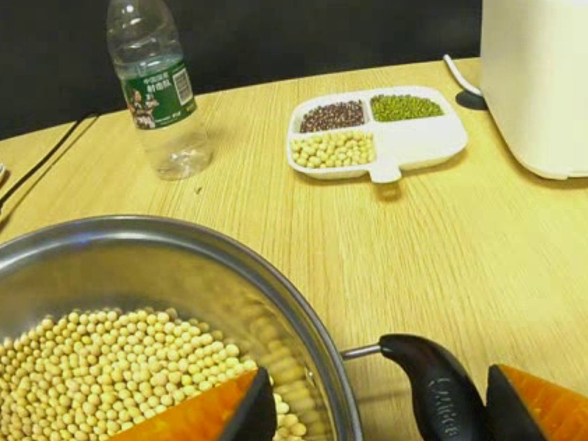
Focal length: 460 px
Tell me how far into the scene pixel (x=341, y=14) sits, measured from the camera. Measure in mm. 585 millimetres
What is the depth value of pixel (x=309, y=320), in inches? 5.9 inches
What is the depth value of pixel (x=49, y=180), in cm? 47.1 centimetres
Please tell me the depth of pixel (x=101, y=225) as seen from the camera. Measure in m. 0.228 metres
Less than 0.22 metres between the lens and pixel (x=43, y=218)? Nope
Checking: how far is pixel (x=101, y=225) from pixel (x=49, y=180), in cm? 31.1 centimetres
